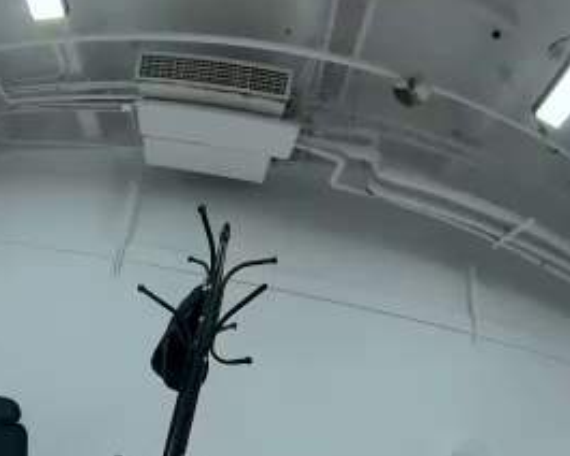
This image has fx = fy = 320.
Q1. Need to know the nearer one: the spot at pixel <340, 392> or the spot at pixel <57, 112>.
A1. spot at pixel <340, 392>

Q2. how far away is the spot at pixel <218, 407> from the camera in this shot
In metres, please. A rough figure will do.
A2. 1.6

Q3. Compute the norm of the vector from the spot at pixel <218, 407> to the spot at pixel <340, 392>. In metres, please. A rough figure will do.
A3. 0.7

Q4. Work out how far the spot at pixel <151, 237> is from the camera's viewpoint. In metres, please. A rough figure will do.
A4. 2.0

